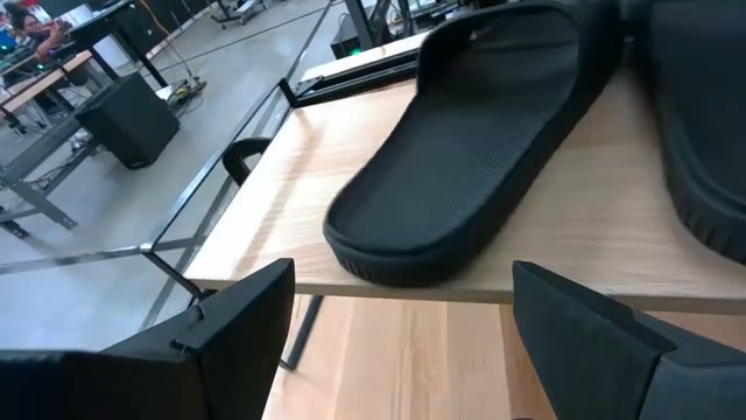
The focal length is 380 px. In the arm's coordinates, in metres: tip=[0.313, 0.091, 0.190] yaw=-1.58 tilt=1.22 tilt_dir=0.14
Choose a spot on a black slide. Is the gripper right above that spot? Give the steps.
Black slide: at (470, 133)
Spot straight below the gripper: (456, 366)
Gap right in the picture ≈ 0.033 m
Gap up in the picture ≈ 0.125 m
Picture right, in the arm's axes = (cos(yaw), sin(yaw)) = (cos(-1.58), sin(-1.58)) = (-0.009, -1.000)
Picture up, in the arm's axes = (-sin(yaw), cos(yaw)) = (1.000, -0.009)
Move = gap right × picture right + gap up × picture up = 0.033 × (-0.009, -1.000) + 0.125 × (1.000, -0.009) = (0.125, -0.034) m
Target = tip + move = (0.313, 0.091) + (0.125, -0.034) = (0.438, 0.057) m
Length of the move = √(0.125² + (-0.034)²) = 0.130 m
Lined up (within 0.02 m)? 0.130 ≥ 0.02, so no
